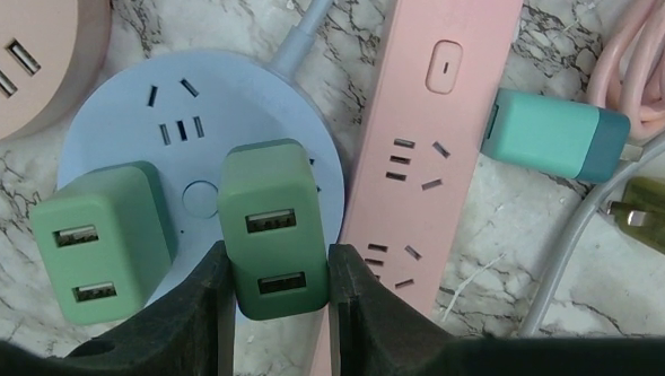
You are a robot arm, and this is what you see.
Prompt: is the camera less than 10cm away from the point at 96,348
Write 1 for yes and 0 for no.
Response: 1

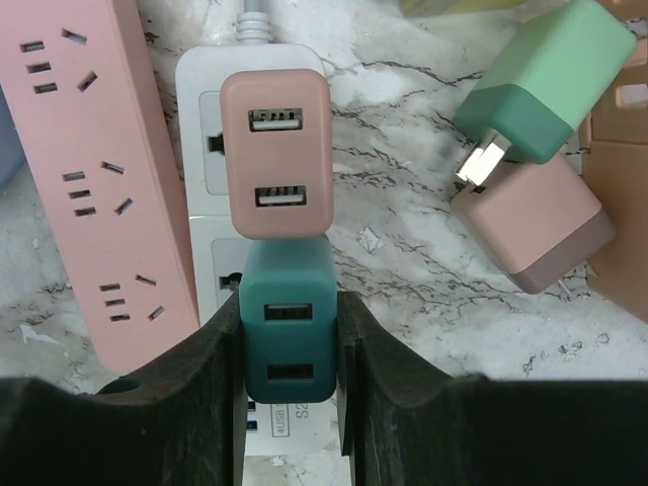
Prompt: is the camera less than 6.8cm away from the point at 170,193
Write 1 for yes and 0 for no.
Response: 0

